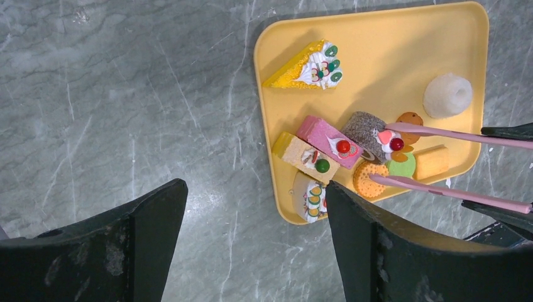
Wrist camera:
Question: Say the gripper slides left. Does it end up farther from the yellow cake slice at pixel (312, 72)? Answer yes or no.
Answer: Yes.

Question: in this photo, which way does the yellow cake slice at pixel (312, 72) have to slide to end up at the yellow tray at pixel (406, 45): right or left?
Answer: Right.

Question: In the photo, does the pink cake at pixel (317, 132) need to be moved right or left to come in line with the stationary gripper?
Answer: Left.

